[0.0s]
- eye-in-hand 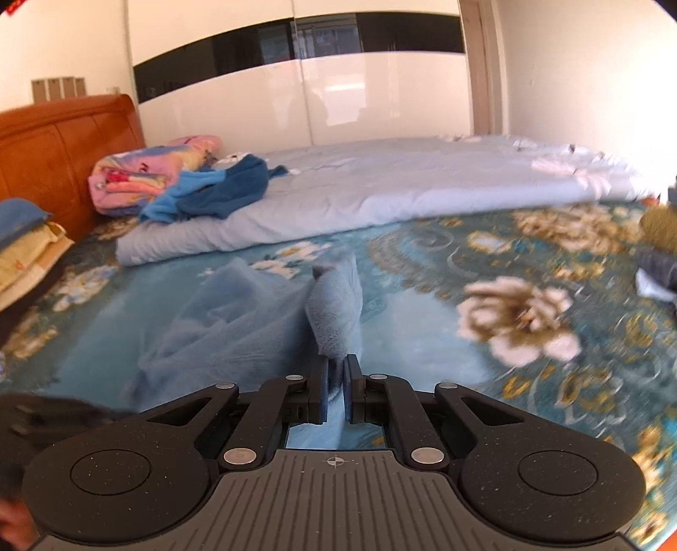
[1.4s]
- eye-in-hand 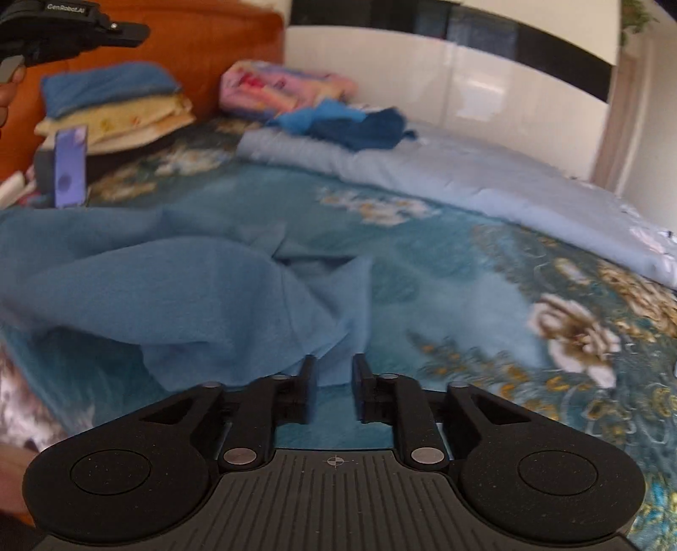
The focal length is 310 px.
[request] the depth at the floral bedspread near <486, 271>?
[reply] 0.401m, roughly.
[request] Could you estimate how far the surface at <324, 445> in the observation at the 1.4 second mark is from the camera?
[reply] It's roughly 0.199m from the lens.
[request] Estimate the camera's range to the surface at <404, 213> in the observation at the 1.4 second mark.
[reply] Maybe 0.528m.
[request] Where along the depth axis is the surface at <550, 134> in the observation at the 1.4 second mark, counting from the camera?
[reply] Approximately 1.429m.
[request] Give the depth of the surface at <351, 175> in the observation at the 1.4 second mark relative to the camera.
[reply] It's roughly 0.618m from the lens.
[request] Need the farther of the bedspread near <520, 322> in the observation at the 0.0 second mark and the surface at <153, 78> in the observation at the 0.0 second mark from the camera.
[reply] The surface at <153, 78> in the observation at the 0.0 second mark is the farther one.
